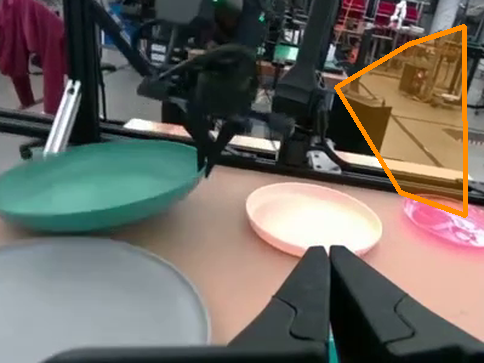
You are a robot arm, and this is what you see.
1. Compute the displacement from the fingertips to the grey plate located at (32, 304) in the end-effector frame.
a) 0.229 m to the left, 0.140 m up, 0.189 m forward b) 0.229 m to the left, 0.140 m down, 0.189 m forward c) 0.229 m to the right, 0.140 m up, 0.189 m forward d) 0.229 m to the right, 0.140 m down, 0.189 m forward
b
